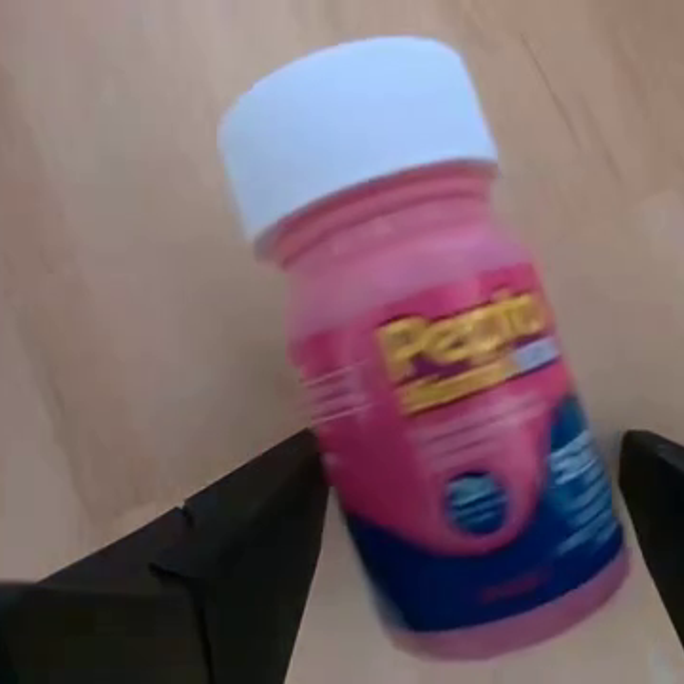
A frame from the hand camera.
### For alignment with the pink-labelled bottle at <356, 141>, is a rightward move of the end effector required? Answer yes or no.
No

